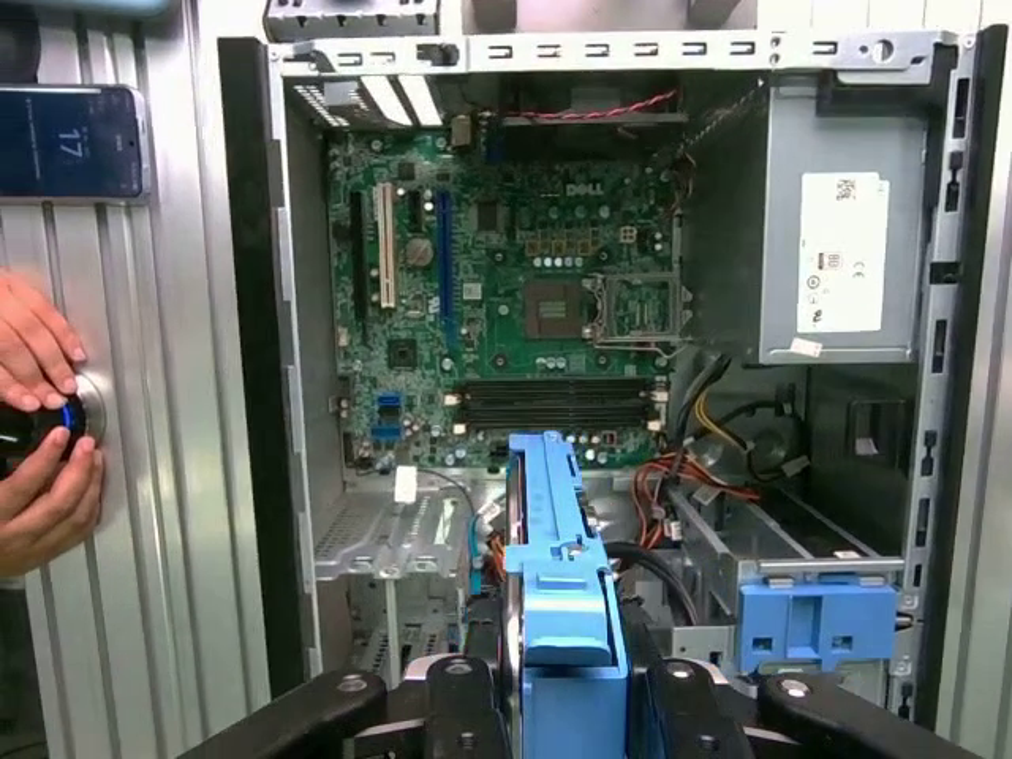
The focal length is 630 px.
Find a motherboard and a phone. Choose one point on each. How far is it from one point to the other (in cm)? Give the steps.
Motherboard: pixel (508, 291), depth ≈ 45.1 cm
Phone: pixel (71, 141), depth ≈ 43.9 cm
Gap in the image plane ≈ 32.8 cm
Depth gap = 45.1 - 43.9 = 1.2 cm
Distance = √(gap in the image plane² + depth gap²) = √(32.8² + 1.2²) = 32.8 cm
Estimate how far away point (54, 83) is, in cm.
44.1
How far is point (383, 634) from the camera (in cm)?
48.5
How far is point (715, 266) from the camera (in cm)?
38.2
